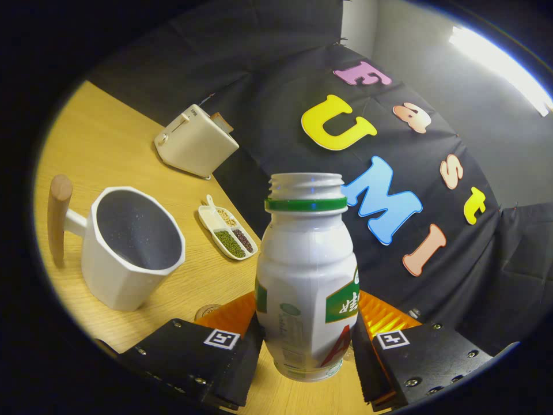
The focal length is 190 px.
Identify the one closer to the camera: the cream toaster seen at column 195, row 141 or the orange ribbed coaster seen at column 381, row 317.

the orange ribbed coaster

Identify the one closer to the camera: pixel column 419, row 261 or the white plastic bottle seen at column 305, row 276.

the white plastic bottle seen at column 305, row 276

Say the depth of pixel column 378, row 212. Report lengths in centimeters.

approx. 66.5 cm

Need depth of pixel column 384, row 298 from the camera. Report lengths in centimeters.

approx. 63.9 cm

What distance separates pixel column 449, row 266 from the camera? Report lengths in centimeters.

approx. 57.5 cm

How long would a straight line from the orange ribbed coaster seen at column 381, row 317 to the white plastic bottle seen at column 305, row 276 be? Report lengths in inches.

approx. 2.4 in

